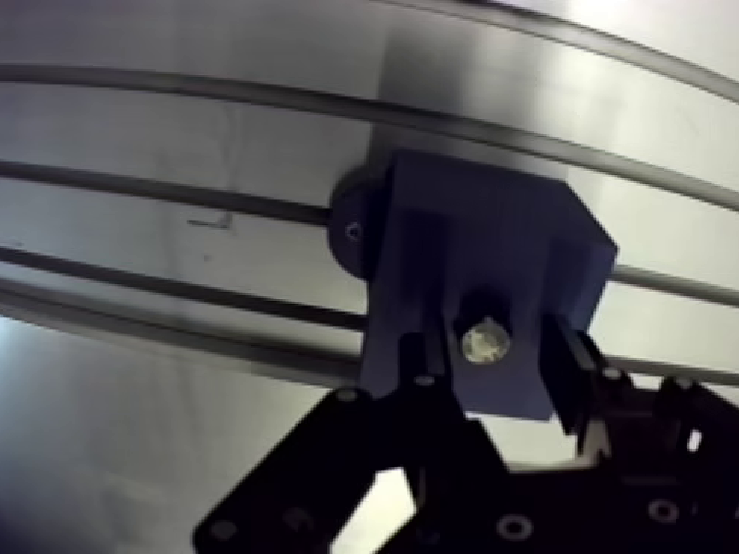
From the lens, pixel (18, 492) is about 34.5 centimeters away.
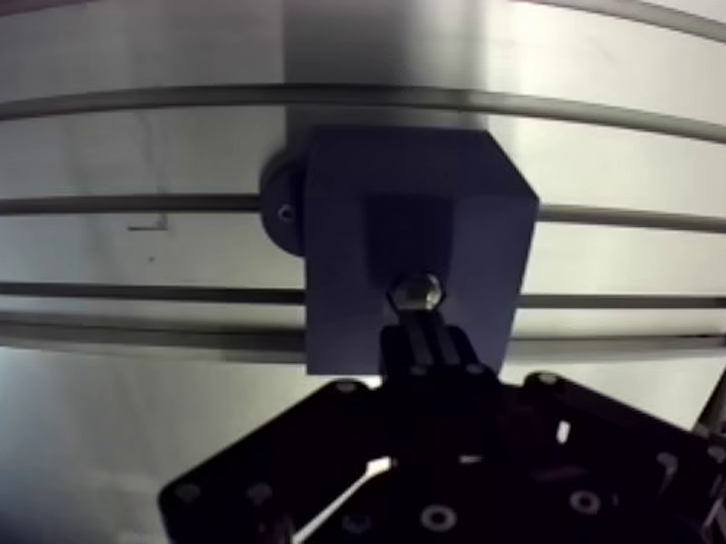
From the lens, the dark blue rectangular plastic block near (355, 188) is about 16.9 centimeters away.
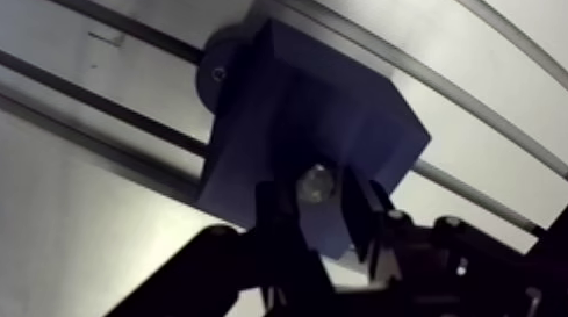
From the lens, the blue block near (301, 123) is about 17.3 centimeters away.
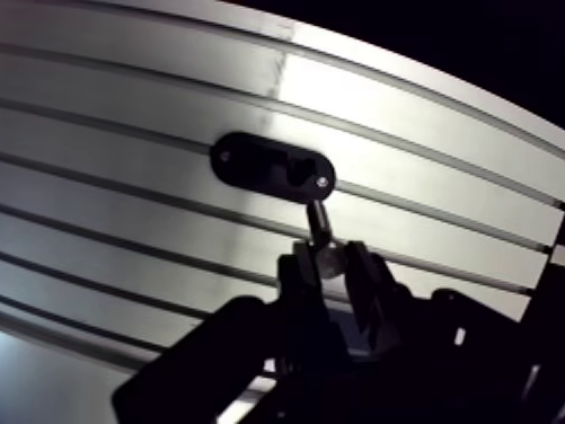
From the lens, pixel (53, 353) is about 37.6 centimeters away.
